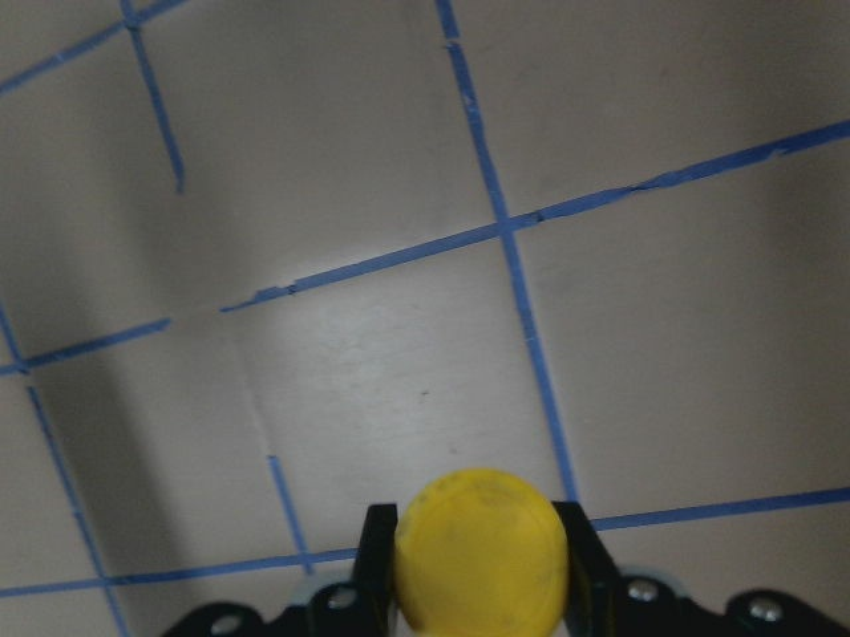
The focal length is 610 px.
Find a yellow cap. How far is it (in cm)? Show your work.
Location: (482, 571)
Opposite edges: (395, 552), (566, 552)
Size in pixels = 566 - 395 = 171 px
Physical size ~ 3.8 cm
Depth = focal length * physical size / size in pixels = 610 * 3.8 / 171 = 13.6 cm
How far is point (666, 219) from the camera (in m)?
0.410
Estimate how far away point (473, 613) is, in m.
0.129
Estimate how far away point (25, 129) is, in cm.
53.1
